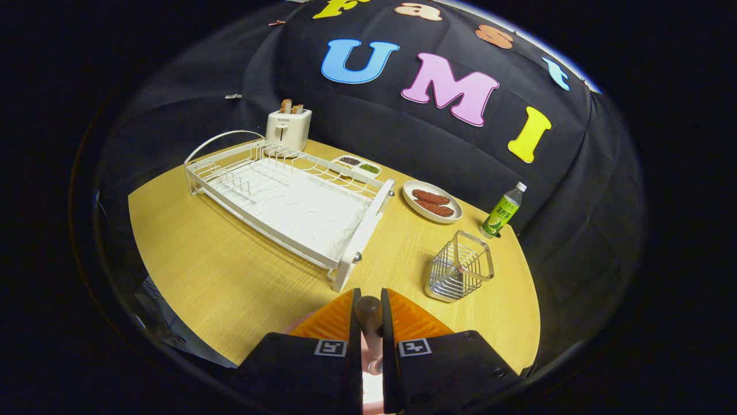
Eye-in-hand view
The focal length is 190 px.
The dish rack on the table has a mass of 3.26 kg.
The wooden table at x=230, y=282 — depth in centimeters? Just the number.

18.8

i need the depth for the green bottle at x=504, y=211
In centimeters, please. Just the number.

44.6

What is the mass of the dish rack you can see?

The dish rack has a mass of 3.26 kg.

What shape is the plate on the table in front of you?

The plate is oval.

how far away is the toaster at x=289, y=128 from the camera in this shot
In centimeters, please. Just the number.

45.4

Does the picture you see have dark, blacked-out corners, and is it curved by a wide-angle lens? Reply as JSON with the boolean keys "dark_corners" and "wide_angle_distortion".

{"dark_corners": true, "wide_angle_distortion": true}

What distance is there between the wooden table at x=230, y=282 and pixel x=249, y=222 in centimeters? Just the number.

11.8

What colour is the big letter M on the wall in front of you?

The big letter M is pink.

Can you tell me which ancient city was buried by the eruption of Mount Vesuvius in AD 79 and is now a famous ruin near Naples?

That city was Pompeii.

